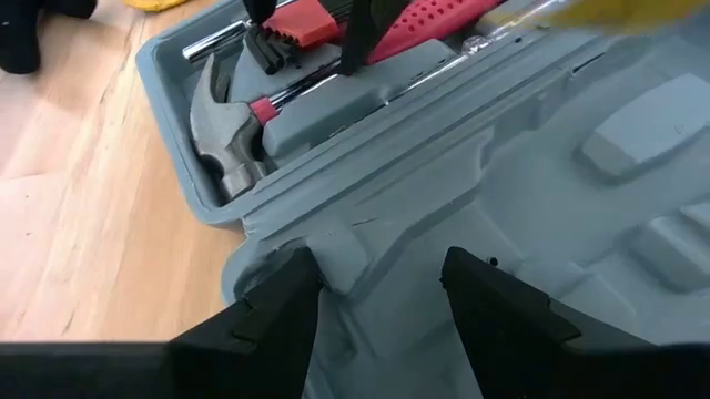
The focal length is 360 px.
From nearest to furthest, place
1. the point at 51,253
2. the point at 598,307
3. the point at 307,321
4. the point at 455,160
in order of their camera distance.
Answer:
the point at 307,321
the point at 598,307
the point at 455,160
the point at 51,253

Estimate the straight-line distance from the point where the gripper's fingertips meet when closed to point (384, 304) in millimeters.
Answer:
13

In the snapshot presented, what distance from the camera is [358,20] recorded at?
0.113m

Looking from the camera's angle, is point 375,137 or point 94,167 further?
point 94,167

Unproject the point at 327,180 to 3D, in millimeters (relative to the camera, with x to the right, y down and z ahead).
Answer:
(-10, -8, 119)

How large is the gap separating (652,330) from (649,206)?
1.58 inches

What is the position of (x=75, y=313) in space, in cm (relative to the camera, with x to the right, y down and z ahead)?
(-11.2, 4.3, 14.1)

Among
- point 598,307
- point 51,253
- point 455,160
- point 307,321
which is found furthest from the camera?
point 51,253

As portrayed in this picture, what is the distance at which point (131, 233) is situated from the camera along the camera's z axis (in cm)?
15.4

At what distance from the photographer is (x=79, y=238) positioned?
0.519ft

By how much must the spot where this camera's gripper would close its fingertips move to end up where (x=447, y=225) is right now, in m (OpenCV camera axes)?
(0.020, -0.012, 0.010)

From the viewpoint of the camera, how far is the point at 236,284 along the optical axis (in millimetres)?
105

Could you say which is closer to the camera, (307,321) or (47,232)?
(307,321)

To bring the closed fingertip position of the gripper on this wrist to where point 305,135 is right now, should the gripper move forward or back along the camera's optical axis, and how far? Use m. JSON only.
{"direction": "forward", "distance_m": 0.025}

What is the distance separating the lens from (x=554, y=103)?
0.134 m

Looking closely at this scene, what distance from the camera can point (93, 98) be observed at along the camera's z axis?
8.06 inches

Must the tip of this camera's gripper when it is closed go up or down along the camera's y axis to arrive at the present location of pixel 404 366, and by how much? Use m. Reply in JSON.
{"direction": "down", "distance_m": 0.030}

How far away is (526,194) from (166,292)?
0.138 meters

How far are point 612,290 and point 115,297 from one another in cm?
17.4

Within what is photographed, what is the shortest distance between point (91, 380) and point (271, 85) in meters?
0.127

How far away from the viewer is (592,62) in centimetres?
13.4

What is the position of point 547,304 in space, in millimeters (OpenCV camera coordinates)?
(37, 20, 70)

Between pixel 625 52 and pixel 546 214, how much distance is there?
7.5 centimetres

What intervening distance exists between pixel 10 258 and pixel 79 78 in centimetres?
11.7

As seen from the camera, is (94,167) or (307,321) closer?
(307,321)

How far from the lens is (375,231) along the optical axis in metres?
0.113

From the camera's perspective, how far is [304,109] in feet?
0.448
